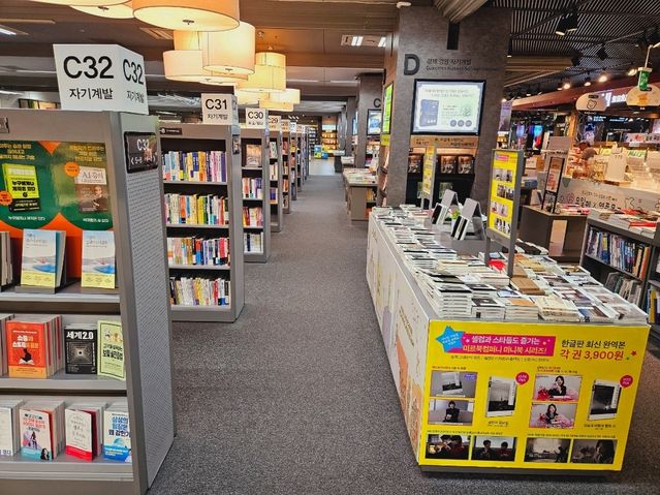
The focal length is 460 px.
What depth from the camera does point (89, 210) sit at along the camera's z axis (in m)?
2.24

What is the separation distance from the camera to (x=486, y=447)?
258 centimetres

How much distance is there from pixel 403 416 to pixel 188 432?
4.61ft

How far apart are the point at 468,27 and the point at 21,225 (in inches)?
214

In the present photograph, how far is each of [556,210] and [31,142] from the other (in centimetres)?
703

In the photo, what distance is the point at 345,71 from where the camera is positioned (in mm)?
13312

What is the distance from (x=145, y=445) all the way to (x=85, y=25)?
8.18 metres

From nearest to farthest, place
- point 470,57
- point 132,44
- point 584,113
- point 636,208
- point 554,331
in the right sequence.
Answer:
point 554,331, point 470,57, point 636,208, point 132,44, point 584,113

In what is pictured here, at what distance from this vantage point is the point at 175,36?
6.27 meters

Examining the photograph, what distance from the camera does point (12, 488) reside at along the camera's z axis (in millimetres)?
2342

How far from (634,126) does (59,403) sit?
22.2 m

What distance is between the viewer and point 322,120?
38.9m

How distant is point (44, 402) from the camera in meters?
2.39

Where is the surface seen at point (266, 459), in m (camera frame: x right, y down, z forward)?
(-0.37, 1.24, 2.71)

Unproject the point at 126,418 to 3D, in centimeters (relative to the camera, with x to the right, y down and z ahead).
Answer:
(-100, 84, 228)

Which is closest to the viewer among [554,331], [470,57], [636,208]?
[554,331]

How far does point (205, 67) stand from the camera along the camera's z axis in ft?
17.7

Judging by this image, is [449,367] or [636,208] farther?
[636,208]

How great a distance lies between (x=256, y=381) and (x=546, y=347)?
211cm

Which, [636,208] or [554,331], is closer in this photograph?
[554,331]

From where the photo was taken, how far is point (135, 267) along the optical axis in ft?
7.19

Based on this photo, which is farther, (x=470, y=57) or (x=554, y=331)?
(x=470, y=57)

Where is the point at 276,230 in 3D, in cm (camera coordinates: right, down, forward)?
(-107, -33, 923)
